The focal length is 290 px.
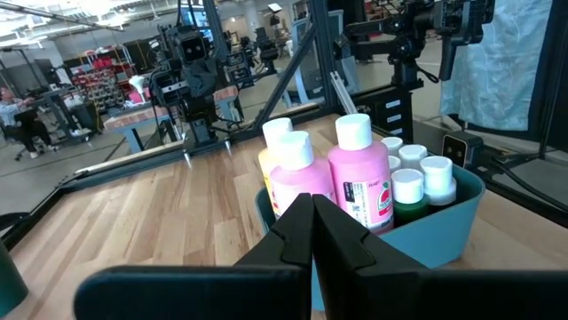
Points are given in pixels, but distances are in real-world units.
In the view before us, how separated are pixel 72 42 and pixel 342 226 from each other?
499.4 cm

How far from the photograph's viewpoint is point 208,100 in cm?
71.7

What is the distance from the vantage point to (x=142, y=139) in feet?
6.537

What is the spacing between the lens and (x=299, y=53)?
742 millimetres

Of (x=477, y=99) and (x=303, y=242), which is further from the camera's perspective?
(x=477, y=99)

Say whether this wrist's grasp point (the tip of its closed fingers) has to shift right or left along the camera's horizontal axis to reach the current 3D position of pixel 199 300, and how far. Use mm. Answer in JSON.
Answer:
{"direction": "left", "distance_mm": 21}

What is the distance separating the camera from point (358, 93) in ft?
2.809

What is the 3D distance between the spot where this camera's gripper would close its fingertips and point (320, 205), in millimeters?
17

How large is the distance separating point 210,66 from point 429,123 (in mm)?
2949

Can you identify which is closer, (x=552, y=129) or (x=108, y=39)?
(x=552, y=129)

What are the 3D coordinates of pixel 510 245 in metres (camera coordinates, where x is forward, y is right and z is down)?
(0.281, 0.223, 0.082)

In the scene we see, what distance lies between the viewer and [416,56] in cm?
79.5

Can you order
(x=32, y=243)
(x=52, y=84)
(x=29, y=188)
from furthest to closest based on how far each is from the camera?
(x=52, y=84) → (x=29, y=188) → (x=32, y=243)

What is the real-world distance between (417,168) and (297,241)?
0.774 feet

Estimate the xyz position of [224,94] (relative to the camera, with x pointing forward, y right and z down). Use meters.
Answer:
(1.862, -0.399, -0.438)

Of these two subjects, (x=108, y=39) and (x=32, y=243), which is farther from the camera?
(x=108, y=39)

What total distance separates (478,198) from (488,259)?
0.252 ft

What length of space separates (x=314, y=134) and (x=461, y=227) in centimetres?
45.6

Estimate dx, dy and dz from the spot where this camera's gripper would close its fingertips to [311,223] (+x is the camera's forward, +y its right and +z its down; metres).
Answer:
(-0.030, -0.003, -0.002)

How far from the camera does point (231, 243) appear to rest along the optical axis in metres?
0.387

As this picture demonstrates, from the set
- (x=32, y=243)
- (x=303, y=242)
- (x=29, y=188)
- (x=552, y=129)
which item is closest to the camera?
(x=303, y=242)

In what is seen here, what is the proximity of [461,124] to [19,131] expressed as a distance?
552.0 cm

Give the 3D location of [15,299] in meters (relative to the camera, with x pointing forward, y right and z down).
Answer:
(0.367, -0.347, 0.176)

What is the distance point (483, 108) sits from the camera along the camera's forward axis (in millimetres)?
2236

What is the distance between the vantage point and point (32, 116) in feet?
13.057

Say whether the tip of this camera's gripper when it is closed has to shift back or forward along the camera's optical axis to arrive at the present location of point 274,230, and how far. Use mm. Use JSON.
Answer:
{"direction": "back", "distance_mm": 35}

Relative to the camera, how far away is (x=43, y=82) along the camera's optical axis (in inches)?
152.63
